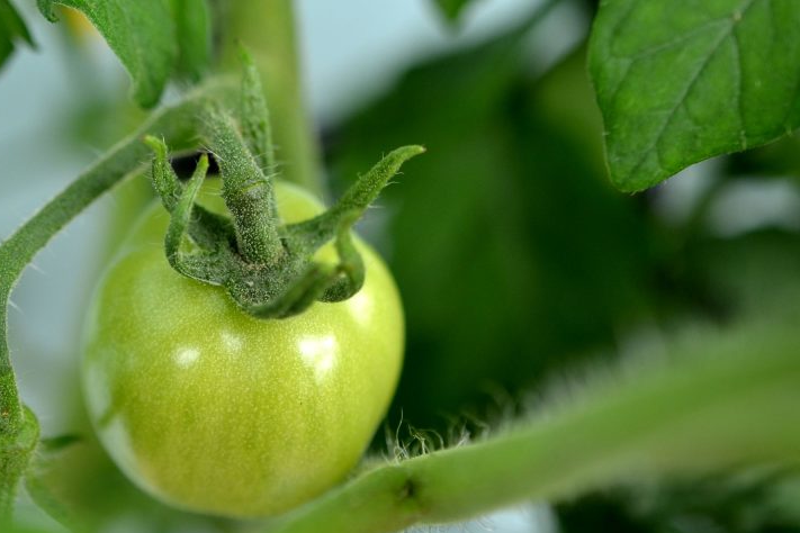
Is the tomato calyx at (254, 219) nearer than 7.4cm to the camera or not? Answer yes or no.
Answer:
No.
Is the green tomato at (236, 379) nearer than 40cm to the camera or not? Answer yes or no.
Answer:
Yes.
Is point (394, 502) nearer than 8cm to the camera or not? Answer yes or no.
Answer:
No.
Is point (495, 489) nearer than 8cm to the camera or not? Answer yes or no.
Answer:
No.
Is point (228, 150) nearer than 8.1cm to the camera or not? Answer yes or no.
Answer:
No.
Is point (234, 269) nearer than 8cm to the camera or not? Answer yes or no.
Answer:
No.
